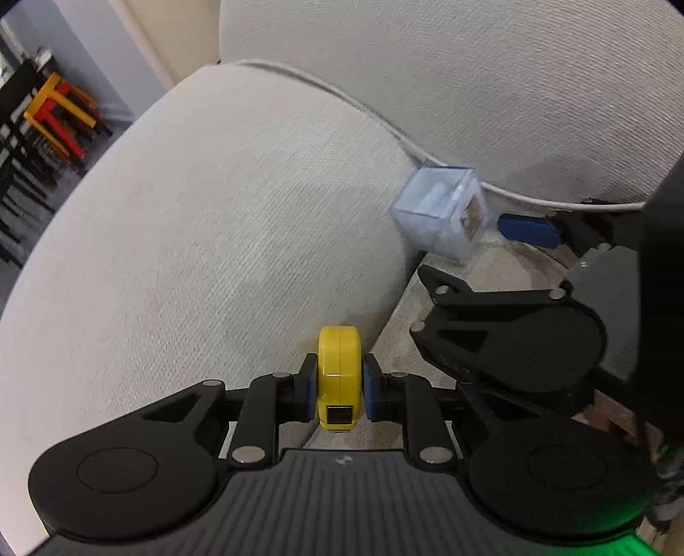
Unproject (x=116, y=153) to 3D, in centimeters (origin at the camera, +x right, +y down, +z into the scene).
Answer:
(-16.6, -9.7, 17.5)

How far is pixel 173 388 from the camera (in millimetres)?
142

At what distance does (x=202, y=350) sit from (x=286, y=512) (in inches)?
4.73

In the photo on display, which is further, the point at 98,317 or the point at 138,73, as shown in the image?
the point at 138,73

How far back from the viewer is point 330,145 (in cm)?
18.1

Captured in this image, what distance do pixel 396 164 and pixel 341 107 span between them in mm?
54

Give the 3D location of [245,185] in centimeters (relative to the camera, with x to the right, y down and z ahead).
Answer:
(-5.5, -5.7, 16.8)

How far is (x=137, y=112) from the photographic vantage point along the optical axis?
1.045 metres

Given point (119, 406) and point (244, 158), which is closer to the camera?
point (119, 406)

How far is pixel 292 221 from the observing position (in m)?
0.169

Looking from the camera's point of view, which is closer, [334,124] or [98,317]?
[98,317]

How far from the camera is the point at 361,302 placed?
18.7cm

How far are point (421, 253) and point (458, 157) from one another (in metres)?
0.067

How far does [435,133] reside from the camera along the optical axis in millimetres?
173

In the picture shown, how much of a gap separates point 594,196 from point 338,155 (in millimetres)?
152

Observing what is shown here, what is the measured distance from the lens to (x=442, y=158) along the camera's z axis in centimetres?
18.2

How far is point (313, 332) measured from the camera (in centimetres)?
17.2

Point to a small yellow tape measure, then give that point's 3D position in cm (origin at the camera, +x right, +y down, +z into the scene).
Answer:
[339, 377], at (-0.1, 3.5, 12.1)
